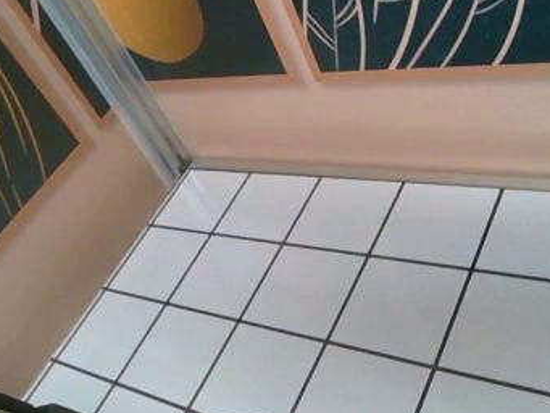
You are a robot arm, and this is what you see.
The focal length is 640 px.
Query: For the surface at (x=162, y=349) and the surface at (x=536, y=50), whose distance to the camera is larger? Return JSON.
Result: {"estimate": "surface at (x=162, y=349)"}
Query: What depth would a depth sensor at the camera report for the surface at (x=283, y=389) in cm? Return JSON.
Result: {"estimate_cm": 54.7}
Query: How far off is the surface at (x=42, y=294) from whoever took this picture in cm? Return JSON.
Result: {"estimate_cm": 74.3}
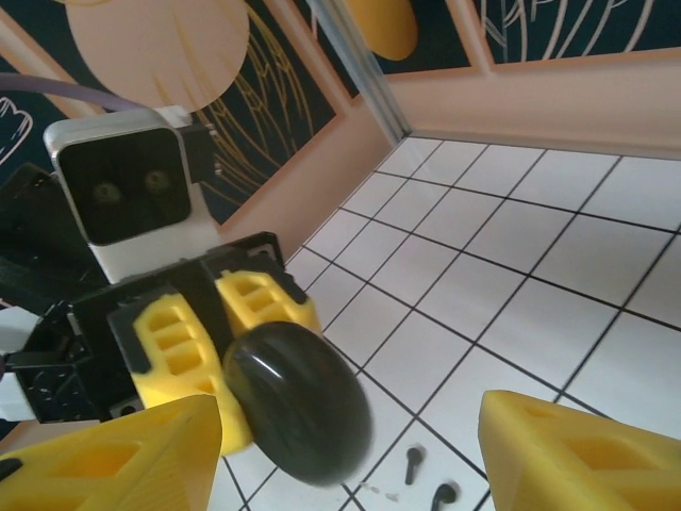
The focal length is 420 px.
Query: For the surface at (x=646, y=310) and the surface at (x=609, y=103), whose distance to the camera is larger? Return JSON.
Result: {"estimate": "surface at (x=609, y=103)"}
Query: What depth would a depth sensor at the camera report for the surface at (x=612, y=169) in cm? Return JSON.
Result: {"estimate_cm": 50.5}
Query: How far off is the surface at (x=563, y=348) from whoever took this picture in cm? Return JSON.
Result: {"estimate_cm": 39.8}
